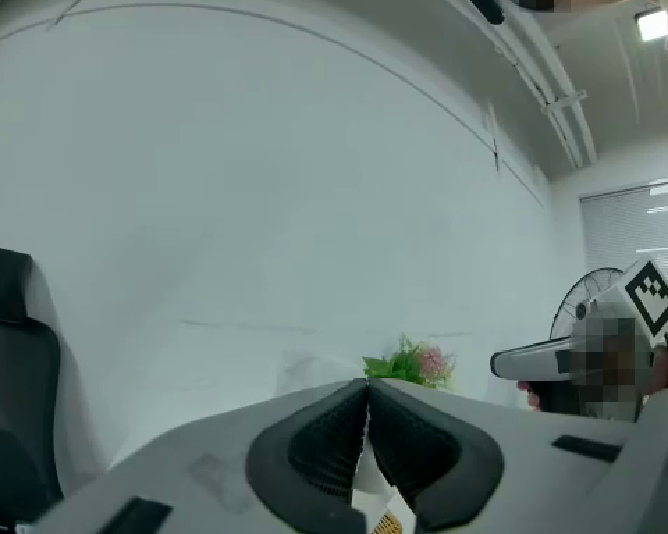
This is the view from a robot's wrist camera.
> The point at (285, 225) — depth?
Looks like 52 cm.
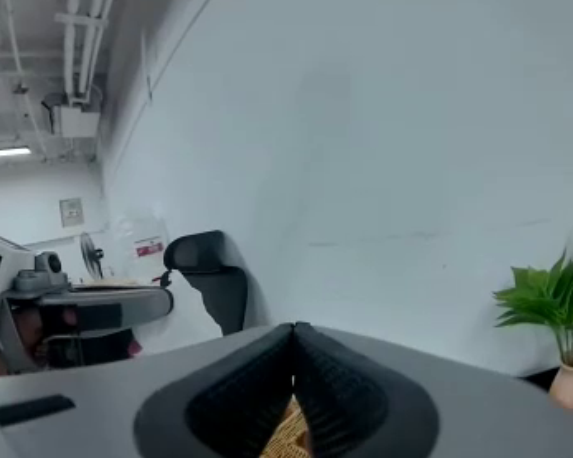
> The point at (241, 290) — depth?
Looks like 88 cm.
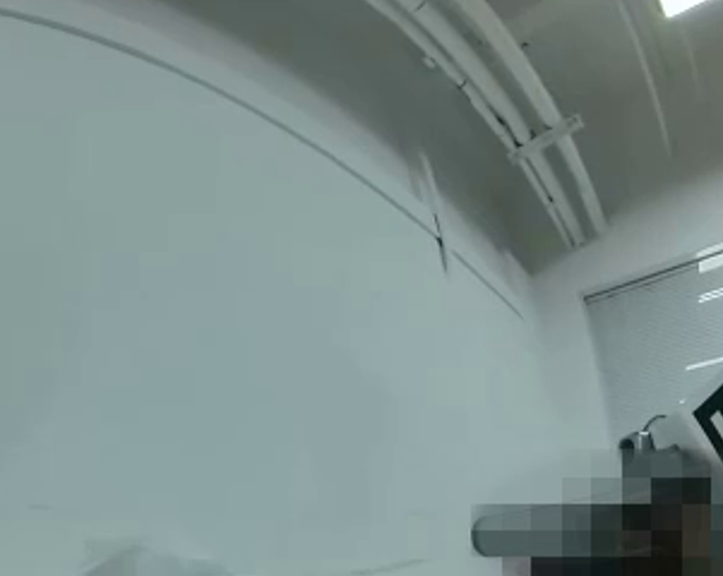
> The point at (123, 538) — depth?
Looks like 30 cm.
